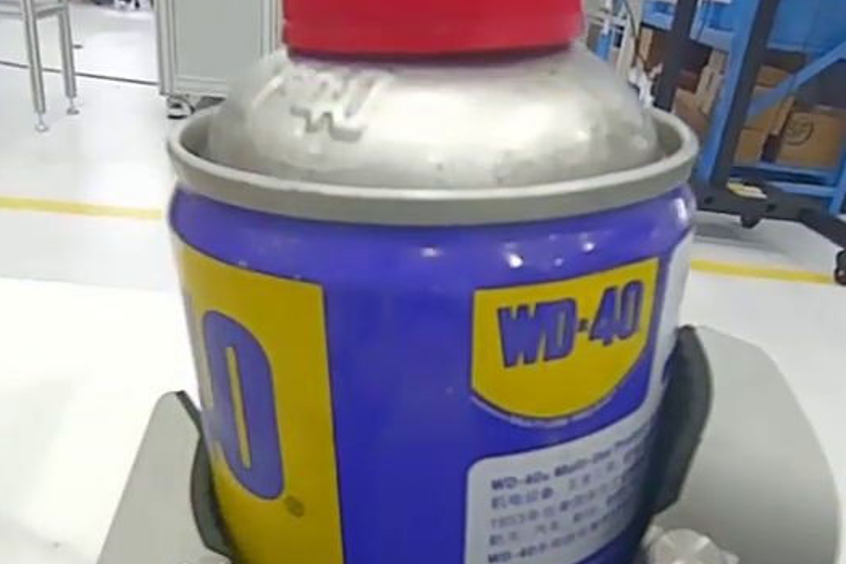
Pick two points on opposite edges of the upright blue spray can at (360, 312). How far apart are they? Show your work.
Real size: about 5.5 cm
Edge pixels: (185, 310), (679, 318)
Size in pixels = sqrt((679 - 185)^2 + (318 - 310)^2) = 494 px
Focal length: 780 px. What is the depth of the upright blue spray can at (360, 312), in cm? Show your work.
Depth = focal length * real size / size in pixels = 780 * 5.5 / 494 = 8.7 cm
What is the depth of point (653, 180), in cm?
7.8
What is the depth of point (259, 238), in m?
0.076
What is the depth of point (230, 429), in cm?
8.9
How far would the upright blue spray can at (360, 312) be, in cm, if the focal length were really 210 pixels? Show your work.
Depth = focal length * real size / size in pixels = 210 * 5.5 / 494 = 2.3 cm
